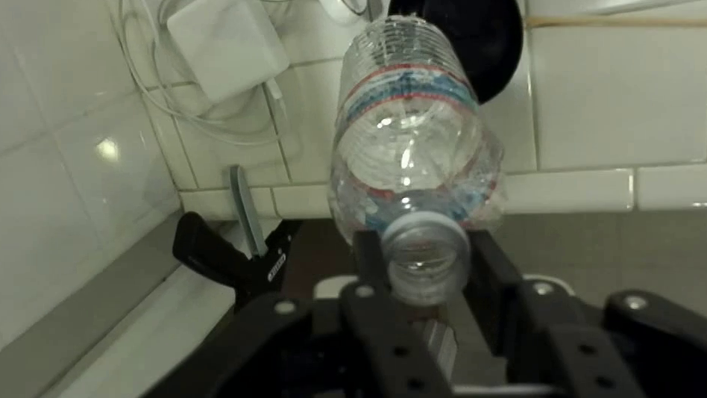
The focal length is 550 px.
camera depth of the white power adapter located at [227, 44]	41.9 centimeters.
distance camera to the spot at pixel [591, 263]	139.7 centimeters.
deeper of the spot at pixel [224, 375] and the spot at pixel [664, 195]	The spot at pixel [664, 195].
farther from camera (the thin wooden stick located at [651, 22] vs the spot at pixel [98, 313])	The spot at pixel [98, 313].
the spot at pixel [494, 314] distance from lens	14.2 centimeters.
